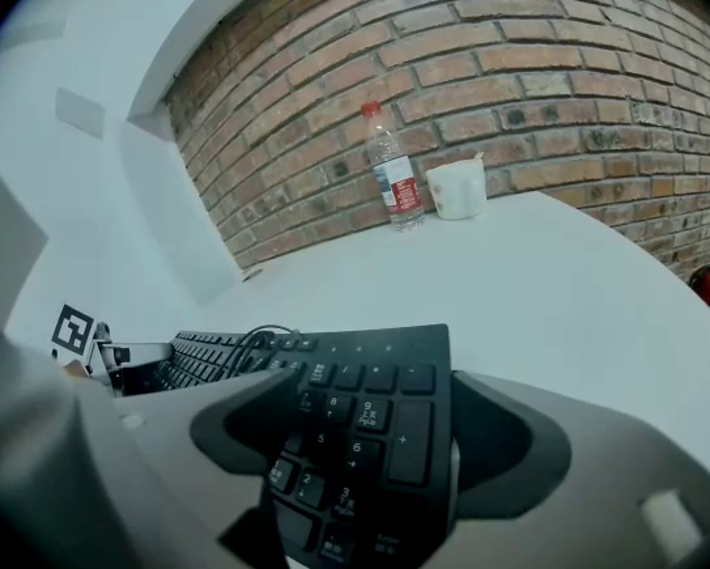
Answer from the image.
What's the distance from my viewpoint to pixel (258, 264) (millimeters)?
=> approx. 608 mm
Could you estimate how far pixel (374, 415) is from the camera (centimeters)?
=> approx. 8.5 cm
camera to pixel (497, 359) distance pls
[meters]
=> approx. 0.101 m
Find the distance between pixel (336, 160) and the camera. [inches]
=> approx. 14.8 in
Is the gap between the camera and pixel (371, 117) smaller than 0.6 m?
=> yep
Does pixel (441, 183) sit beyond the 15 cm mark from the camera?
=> yep
